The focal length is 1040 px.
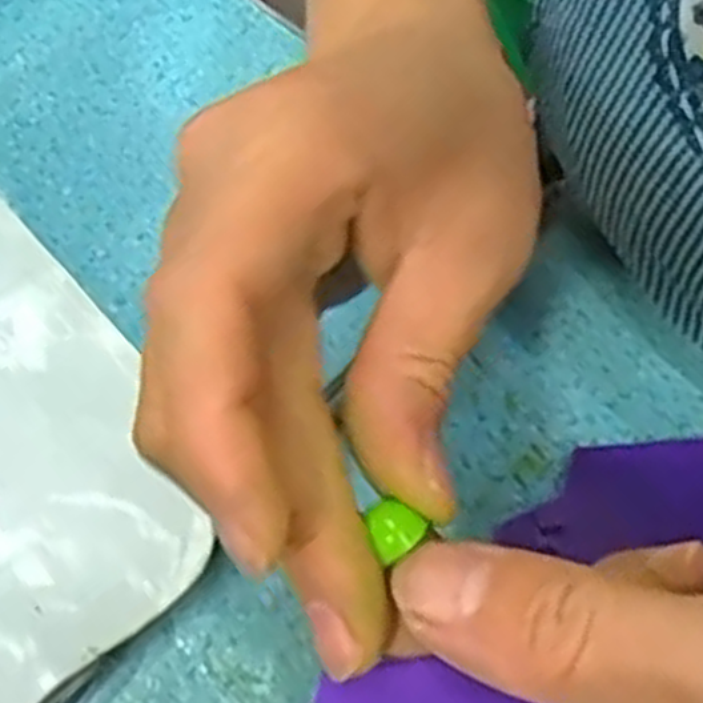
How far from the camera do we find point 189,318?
158mm

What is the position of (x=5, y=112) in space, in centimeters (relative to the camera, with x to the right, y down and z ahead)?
(-12.2, -8.4, 35.4)

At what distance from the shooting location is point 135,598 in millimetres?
258

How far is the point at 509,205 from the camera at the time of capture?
0.20 meters

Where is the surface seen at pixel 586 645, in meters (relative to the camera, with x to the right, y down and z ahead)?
(0.034, 0.042, 0.163)

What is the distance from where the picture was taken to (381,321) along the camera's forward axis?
196mm

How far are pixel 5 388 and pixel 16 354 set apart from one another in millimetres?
11

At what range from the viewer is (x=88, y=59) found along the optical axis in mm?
373

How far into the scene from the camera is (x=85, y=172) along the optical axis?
34.0 centimetres

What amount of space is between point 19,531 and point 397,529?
0.13m

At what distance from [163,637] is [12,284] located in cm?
11.7

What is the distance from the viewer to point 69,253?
0.32m

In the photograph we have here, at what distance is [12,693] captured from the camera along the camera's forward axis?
0.25 m

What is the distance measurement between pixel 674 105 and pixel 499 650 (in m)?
0.13

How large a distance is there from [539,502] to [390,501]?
0.11 metres

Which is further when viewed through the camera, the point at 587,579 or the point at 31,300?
the point at 31,300

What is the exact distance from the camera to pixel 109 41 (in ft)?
1.24

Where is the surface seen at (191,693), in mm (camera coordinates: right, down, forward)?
(-39, 80, 257)

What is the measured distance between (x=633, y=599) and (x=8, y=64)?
29.9 centimetres
